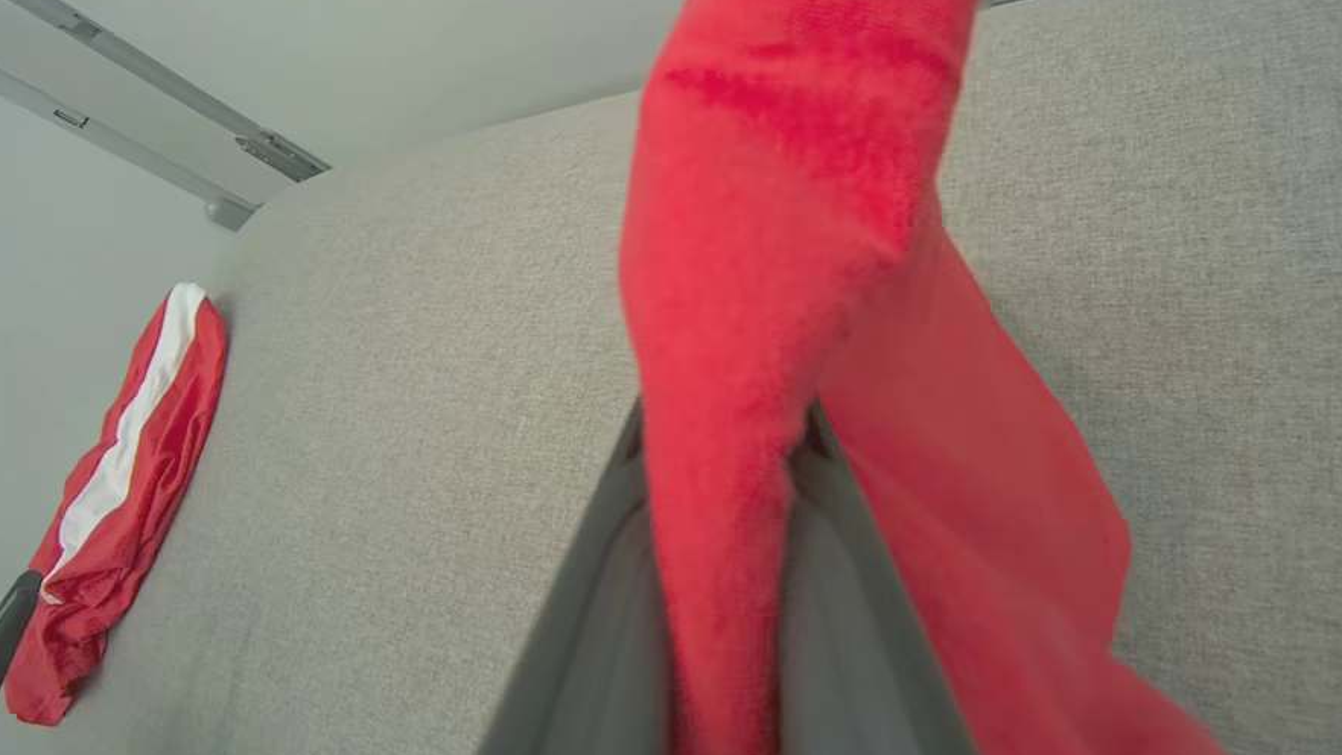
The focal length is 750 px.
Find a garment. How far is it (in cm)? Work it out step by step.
Location: (127, 483)
Edge pixels: (19, 719), (209, 302)
Span in pixels = sqrt((209 - 19)^2 + (719 - 302)^2) = 458 px
True span ≈ 32.1 cm
Distance = focal length * true span / span in pixels = 750 * 32.1 / 458 = 52.6 cm
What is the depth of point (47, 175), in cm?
90.5
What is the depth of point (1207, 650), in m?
0.19
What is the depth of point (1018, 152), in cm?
28.9
